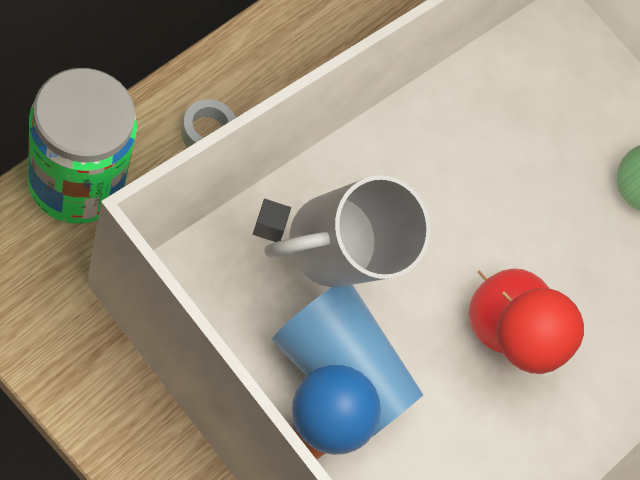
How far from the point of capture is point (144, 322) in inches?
33.20

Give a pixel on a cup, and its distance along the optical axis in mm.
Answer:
(349, 344), 868 mm

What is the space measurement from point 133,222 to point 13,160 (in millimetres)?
896

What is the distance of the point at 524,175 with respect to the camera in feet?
3.463

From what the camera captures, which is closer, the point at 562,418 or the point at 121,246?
the point at 121,246

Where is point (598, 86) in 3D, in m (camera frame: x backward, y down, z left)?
(-1.117, -0.153, -0.278)

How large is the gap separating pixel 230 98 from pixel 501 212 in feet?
0.886

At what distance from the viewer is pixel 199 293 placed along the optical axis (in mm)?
932

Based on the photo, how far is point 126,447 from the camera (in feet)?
2.866

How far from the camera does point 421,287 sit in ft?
3.232

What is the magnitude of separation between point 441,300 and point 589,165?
0.716ft

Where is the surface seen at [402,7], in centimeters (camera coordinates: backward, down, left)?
(-109.7, -22.8, -8.1)

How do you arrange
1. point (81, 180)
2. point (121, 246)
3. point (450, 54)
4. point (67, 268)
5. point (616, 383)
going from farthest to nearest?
point (450, 54) > point (616, 383) > point (67, 268) > point (81, 180) > point (121, 246)

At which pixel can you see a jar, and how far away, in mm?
(79, 143), 817 mm

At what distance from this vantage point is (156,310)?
802 mm

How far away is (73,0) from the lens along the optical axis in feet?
4.735

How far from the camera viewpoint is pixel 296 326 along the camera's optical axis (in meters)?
0.871

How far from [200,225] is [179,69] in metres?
0.154

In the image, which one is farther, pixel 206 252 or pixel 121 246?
pixel 206 252
